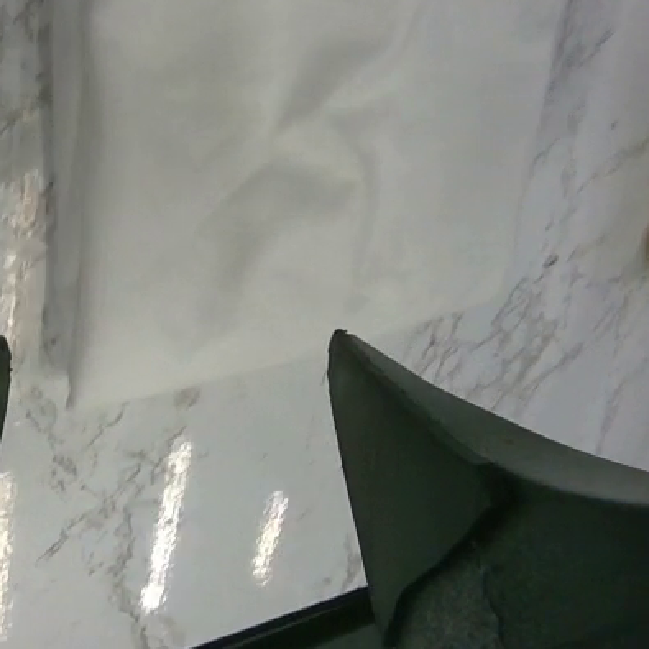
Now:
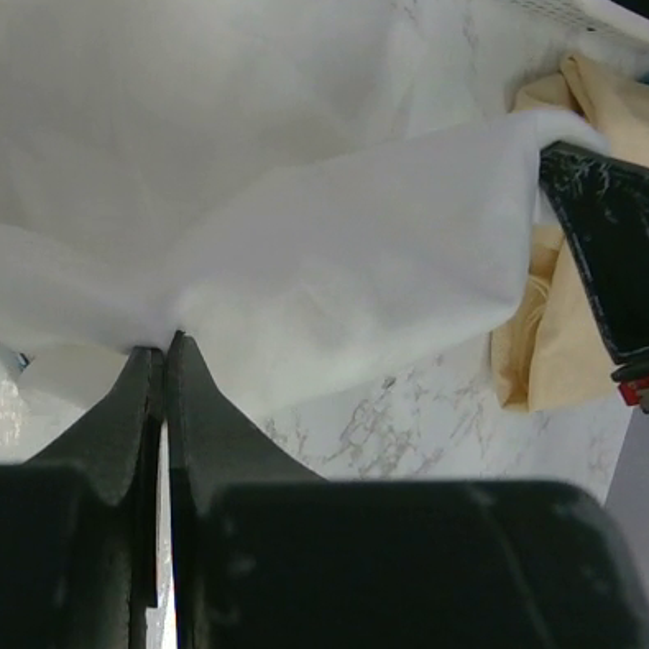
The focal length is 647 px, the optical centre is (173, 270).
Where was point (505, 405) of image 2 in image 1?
out of view
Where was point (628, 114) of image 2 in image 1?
out of view
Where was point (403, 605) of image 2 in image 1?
on the gripper
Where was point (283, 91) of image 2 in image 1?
out of view
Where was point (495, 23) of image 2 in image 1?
out of view
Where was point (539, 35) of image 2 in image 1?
out of view
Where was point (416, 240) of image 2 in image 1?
out of view
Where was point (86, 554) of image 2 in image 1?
on the gripper
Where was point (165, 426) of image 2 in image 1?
on the gripper
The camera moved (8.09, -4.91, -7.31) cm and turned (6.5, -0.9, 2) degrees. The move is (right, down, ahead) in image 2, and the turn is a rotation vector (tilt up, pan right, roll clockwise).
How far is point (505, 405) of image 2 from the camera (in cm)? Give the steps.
Match in image 1: out of view, so can't triangulate
Estimated depth ≈ 48.1 cm
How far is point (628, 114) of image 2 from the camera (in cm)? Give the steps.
Match in image 1: out of view, so can't triangulate
Estimated depth ≈ 41.3 cm
